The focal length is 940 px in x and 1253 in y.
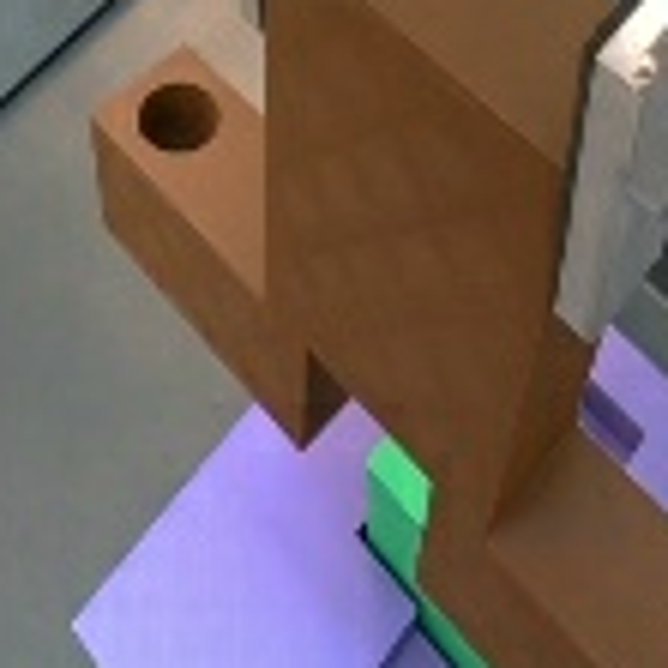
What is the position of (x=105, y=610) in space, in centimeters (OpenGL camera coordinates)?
(-9.0, -8.2, -37.8)

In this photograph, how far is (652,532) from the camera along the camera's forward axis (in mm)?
182

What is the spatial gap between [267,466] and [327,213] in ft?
0.782

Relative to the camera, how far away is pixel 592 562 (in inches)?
7.00

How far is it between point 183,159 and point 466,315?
0.096 m

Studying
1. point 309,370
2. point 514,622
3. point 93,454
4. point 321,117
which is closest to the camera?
point 321,117

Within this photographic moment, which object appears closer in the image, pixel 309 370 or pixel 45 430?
pixel 309 370

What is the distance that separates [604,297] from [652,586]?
0.069 meters

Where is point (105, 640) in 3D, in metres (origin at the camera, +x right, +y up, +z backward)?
(-0.089, -0.090, -0.374)

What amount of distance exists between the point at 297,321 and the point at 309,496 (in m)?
0.205

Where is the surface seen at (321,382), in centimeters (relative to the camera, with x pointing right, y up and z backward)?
(-0.2, -0.8, -21.2)

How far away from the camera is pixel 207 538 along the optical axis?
38.8cm

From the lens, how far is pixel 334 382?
217 millimetres

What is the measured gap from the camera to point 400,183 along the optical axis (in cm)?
14.9

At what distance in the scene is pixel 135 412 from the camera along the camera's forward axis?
47.0 centimetres

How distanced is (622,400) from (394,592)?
11.9 cm

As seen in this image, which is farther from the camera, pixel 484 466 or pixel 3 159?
pixel 3 159

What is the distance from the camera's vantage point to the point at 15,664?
0.428 m

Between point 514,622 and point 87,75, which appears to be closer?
point 514,622

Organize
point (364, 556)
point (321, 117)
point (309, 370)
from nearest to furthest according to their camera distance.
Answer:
point (321, 117) → point (309, 370) → point (364, 556)

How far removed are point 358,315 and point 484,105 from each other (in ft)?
0.179

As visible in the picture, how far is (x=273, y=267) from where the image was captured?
0.192m

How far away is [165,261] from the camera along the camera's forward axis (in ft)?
0.756
